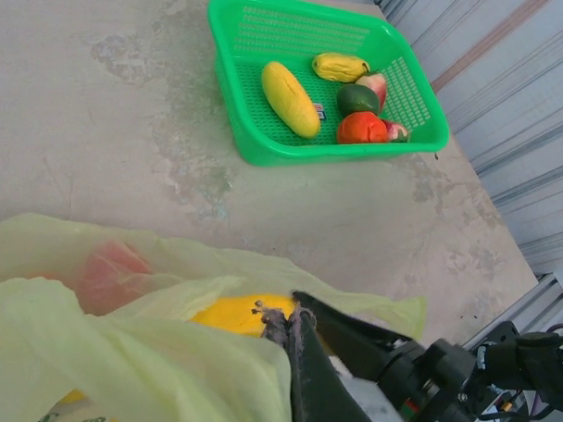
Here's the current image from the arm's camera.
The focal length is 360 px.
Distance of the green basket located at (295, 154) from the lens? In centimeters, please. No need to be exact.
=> About 42 centimeters from the camera.
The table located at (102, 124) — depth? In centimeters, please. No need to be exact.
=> Roughly 43 centimeters from the viewpoint.
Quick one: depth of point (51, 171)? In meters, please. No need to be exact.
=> Roughly 0.39 meters.
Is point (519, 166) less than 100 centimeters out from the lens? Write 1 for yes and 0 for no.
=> 1
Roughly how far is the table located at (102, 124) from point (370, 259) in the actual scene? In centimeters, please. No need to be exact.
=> Somewhere around 40 centimeters.
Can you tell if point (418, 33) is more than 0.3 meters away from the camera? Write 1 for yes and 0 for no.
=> 1
